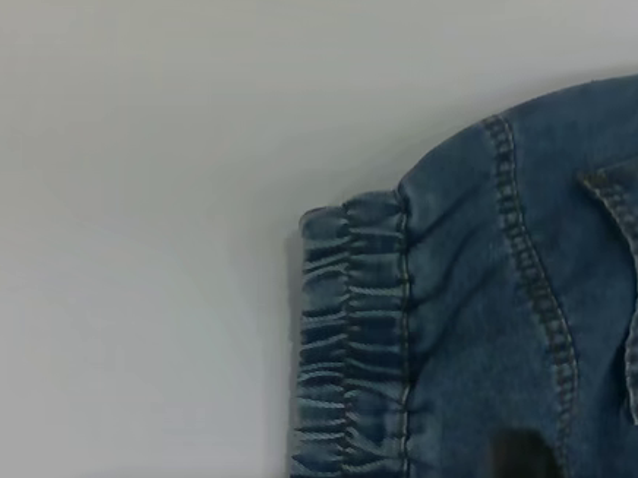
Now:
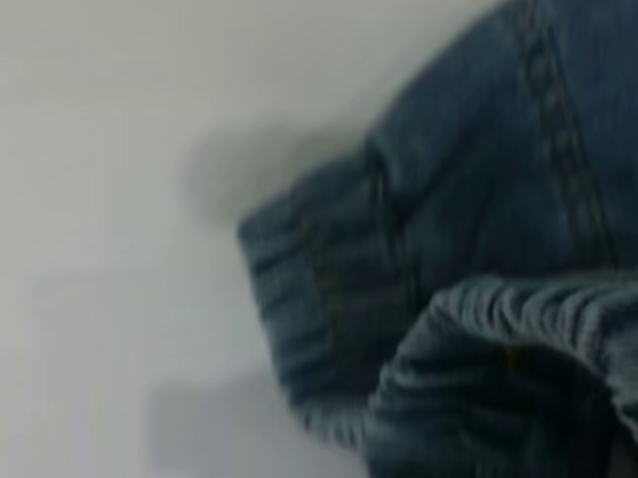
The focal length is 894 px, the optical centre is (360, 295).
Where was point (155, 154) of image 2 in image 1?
[242, 185]
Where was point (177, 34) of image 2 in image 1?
[270, 114]
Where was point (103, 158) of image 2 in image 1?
[205, 182]
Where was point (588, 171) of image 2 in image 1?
[537, 233]
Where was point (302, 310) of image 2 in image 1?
[337, 289]
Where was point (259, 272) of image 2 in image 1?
[311, 259]
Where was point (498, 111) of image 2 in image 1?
[481, 187]
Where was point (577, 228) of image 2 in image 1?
[528, 267]
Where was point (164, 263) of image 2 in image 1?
[236, 257]
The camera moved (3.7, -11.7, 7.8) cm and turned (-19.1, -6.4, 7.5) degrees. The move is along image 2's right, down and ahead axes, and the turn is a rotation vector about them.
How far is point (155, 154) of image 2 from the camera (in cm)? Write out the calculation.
Match in image 1: (242, 185)
Lens distortion: small
Without the rotation = (242, 185) rotated by (19.1, 6.4, -7.5) degrees = (301, -128)
Parallax in y = -128 - 154 = -282 px
Pixels from centre = -128 - 295 = -423 px
Depth = (focal length · move down - pixels from centre · move ahead) / parallax = (894 · (-11.7) - (-423) · 7.8) / (-282) = (-10459.8 - (-3299.4)) / (-282) = -7160.4 / (-282) = 25.4 cm
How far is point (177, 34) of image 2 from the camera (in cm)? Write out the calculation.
Match in image 1: (270, 114)
Lens distortion: small
Without the rotation = (270, 114) rotated by (19.1, 6.4, -7.5) degrees = (318, -220)
Parallax in y = -220 - 34 = -254 px
Pixels from centre = -220 - 295 = -515 px
Depth = (focal length · move down - pixels from centre · move ahead) / parallax = (894 · (-11.7) - (-515) · 7.8) / (-254) = (-10459.8 - (-4017)) / (-254) = -6442.8 / (-254) = 25.4 cm
